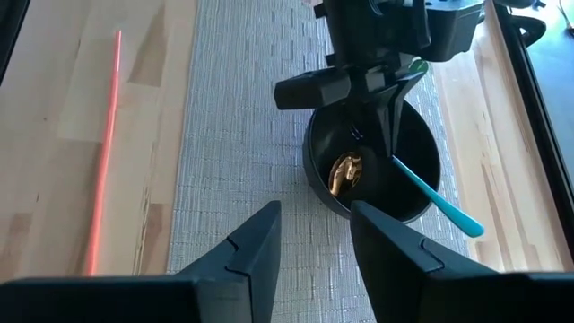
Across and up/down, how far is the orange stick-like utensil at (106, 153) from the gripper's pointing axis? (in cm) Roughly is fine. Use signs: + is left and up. [+19, -3]
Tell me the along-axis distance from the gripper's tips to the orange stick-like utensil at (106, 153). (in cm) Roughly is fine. 17
